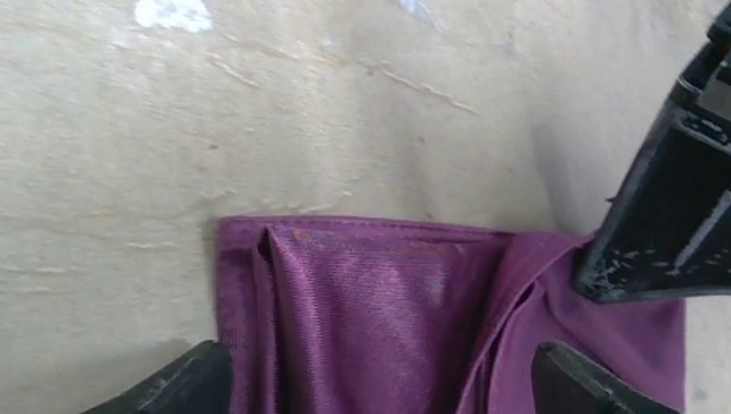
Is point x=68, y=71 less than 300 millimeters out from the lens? Yes.
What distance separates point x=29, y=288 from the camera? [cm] Approx. 13.5 centimeters.
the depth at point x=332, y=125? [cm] Approx. 18.3 centimeters.
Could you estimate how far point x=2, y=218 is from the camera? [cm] Approx. 13.5 centimeters.
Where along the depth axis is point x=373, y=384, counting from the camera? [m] Approx. 0.170 meters.
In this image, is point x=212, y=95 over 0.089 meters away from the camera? Yes.
